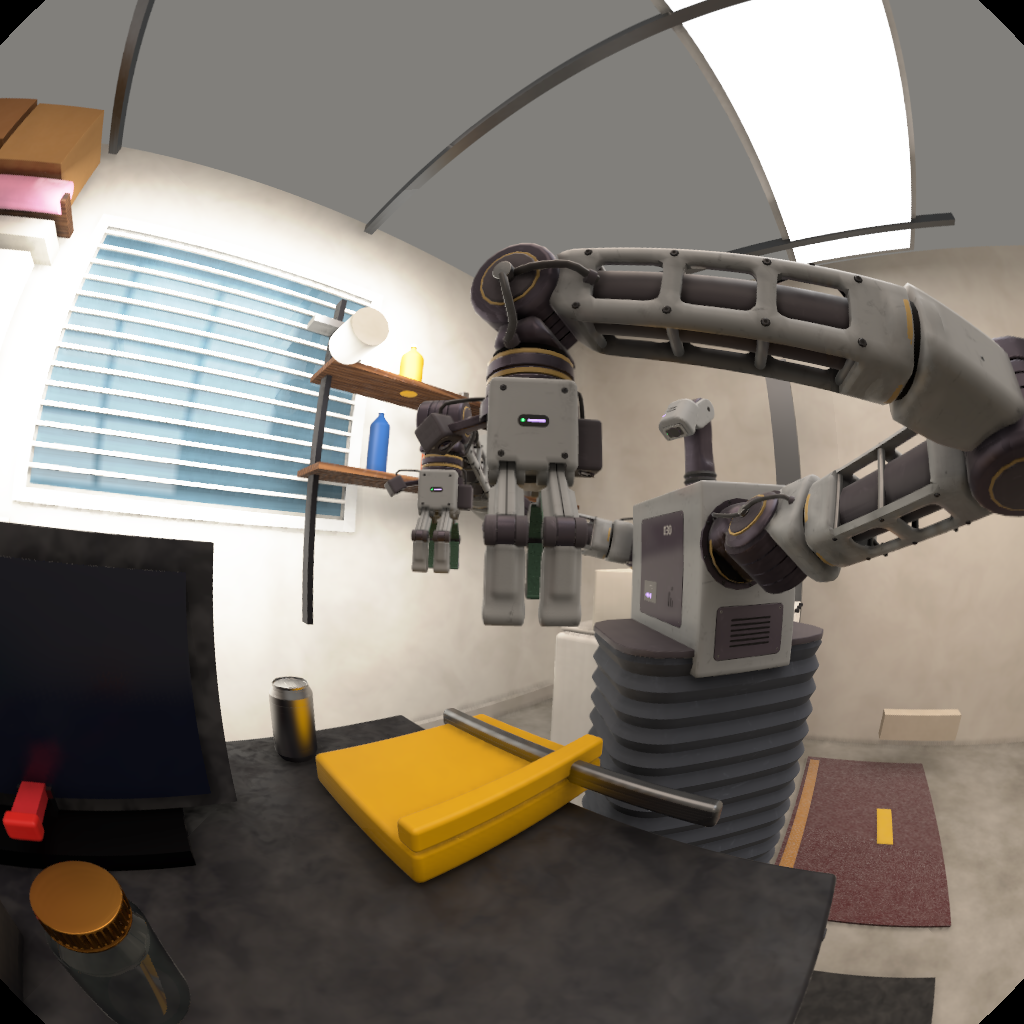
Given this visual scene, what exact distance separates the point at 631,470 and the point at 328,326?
237.9 cm

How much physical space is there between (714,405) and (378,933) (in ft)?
10.397

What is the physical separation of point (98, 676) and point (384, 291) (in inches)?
103.68

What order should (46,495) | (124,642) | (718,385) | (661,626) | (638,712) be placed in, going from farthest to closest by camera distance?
(718,385) > (46,495) > (661,626) > (638,712) > (124,642)

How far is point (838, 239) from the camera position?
5.504ft

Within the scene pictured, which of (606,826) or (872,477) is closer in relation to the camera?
(872,477)

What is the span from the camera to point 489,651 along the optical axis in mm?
2848

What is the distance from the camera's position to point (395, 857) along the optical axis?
29.4 centimetres

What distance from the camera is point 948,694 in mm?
1344

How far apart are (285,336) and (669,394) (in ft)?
8.727

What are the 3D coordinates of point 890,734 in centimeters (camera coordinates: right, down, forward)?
(204.4, 120.2, 135.6)

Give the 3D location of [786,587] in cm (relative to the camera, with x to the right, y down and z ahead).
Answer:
(34.1, 9.4, 43.6)

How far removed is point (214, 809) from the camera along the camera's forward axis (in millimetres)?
306

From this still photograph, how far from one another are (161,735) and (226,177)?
2800mm

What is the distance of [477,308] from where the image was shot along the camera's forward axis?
10.92 inches

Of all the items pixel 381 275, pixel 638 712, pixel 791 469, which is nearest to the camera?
pixel 638 712

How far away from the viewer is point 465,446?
0.659 meters

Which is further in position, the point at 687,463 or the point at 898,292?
the point at 687,463

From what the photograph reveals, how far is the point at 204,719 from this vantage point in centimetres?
31.2

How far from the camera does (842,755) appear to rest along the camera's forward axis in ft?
5.385

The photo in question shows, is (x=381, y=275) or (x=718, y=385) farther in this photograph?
(x=718, y=385)

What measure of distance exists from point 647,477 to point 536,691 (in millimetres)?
1892

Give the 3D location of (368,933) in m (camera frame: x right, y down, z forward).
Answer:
(-0.116, 0.340, 0.198)
